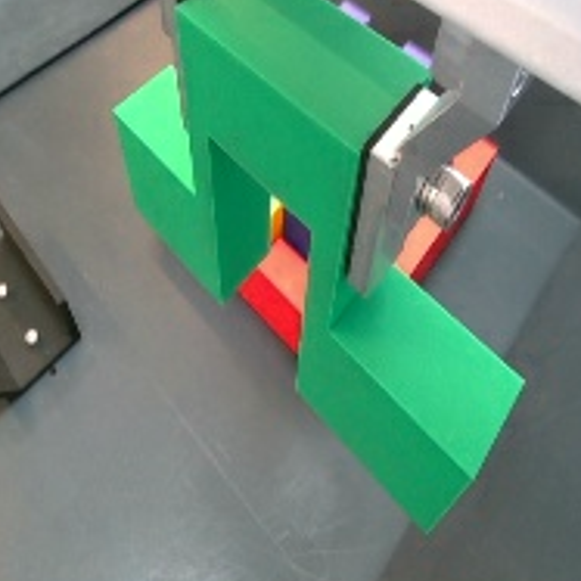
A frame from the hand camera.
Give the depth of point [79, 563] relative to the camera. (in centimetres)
33.7 cm
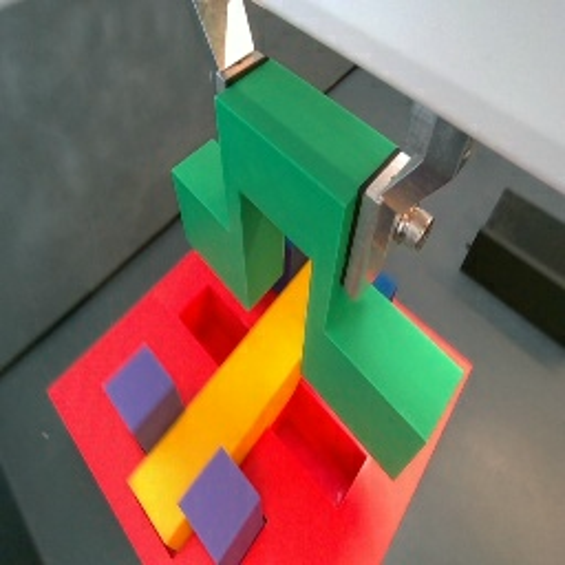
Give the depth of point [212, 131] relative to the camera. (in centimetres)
42.9 cm
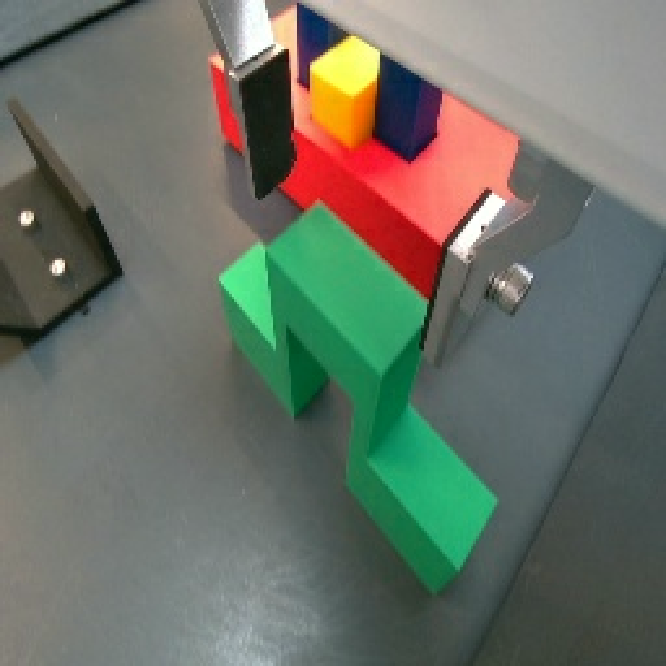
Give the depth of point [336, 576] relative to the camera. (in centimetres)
20.1 cm
